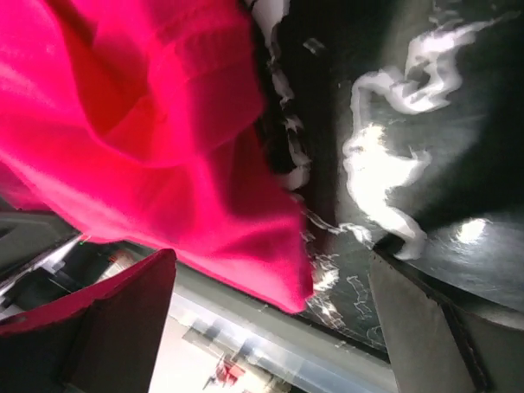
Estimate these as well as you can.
In this image, the pink cloth at (128, 101) sits on the gripper's left.
